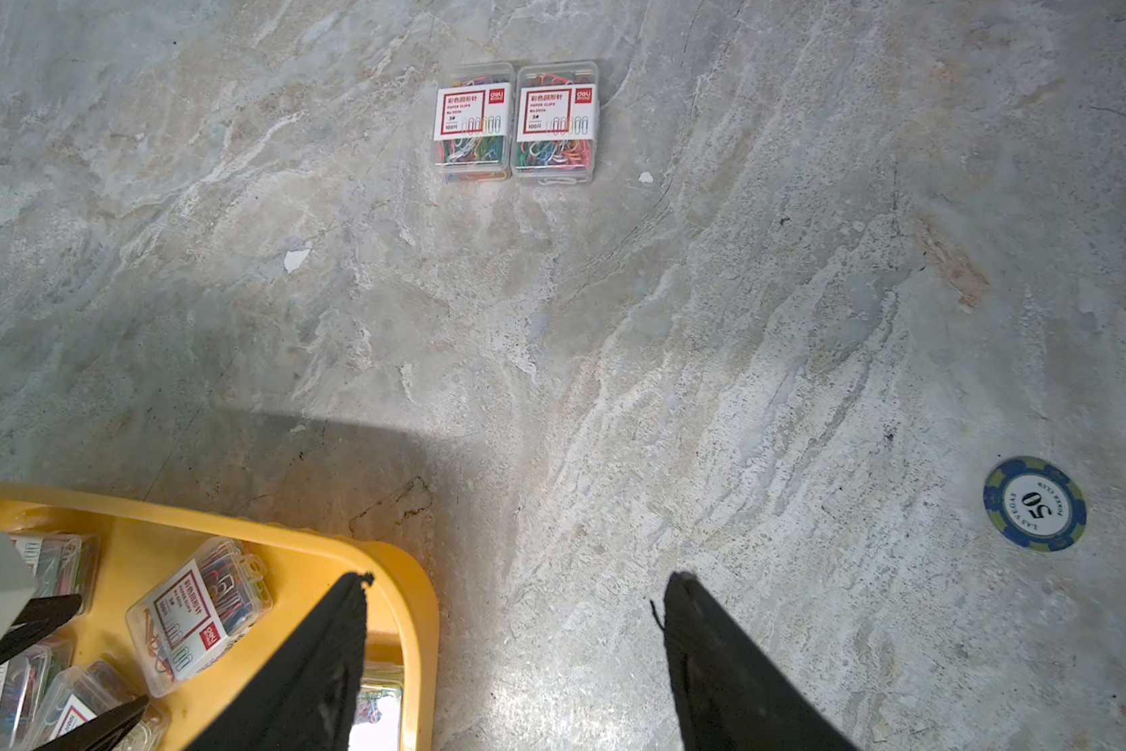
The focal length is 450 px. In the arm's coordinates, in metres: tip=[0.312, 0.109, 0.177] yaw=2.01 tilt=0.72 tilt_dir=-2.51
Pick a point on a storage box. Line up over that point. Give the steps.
Storage box: at (409, 587)
Going straight down, the gripper lands at: (558, 514)
Gap right in the picture ≈ -0.067 m
Gap up in the picture ≈ -0.028 m
Picture right, in the arm's axes = (cos(yaw), sin(yaw)) = (cos(2.01), sin(2.01)) = (-0.425, 0.905)
Picture up, in the arm's axes = (-sin(yaw), cos(yaw)) = (-0.905, -0.425)
Move = gap right × picture right + gap up × picture up = -0.067 × (-0.425, 0.905) + (-0.028) × (-0.905, -0.425) = (0.054, -0.049) m
Target = tip + move = (0.312, 0.109) + (0.054, -0.049) = (0.366, 0.060) m
Length of the move = √(0.054² + (-0.049)²) = 0.073 m
Lined up to begin with (within 0.02 m)? 0.073 ≥ 0.02, so no
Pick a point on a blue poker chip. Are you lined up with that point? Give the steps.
Blue poker chip: at (1033, 503)
Going straight down, the gripper lands at: (558, 514)
Gap right in the picture ≈ 0.235 m
Gap up in the picture ≈ 0.011 m
Picture right, in the arm's axes = (cos(yaw), sin(yaw)) = (cos(2.01), sin(2.01)) = (-0.425, 0.905)
Picture up, in the arm's axes = (-sin(yaw), cos(yaw)) = (-0.905, -0.425)
Move = gap right × picture right + gap up × picture up = 0.235 × (-0.425, 0.905) + 0.011 × (-0.905, -0.425) = (-0.110, 0.208) m
Target = tip + move = (0.312, 0.109) + (-0.110, 0.208) = (0.202, 0.317) m
Length of the move = √((-0.110)² + 0.208²) = 0.235 m
Lined up (within 0.02 m)? 0.235 ≥ 0.02, so no
